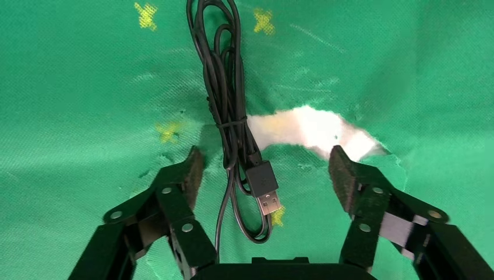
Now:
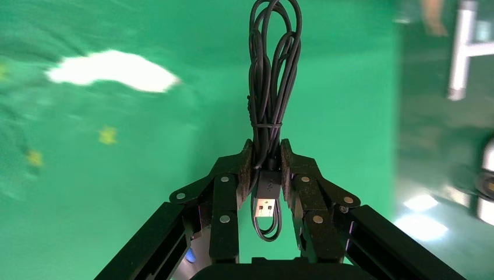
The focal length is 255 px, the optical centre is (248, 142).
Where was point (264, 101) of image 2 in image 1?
moved
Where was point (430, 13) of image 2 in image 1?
out of view
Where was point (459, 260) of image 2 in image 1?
out of view
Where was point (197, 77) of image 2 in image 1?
[408, 146]
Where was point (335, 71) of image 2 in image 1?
out of view
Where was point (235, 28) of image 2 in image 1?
[477, 77]
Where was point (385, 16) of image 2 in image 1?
out of view
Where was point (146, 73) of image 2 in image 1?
[340, 138]
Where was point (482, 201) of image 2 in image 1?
out of view
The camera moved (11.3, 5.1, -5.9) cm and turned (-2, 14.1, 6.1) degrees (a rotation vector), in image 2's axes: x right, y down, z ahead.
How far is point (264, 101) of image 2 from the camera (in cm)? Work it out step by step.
Same point in image 1: it moved, so can't triangulate
Estimated depth ≈ 13.1 cm
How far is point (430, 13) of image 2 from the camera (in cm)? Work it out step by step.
Same point in image 1: out of view, so can't triangulate
Estimated depth ≈ 31.8 cm
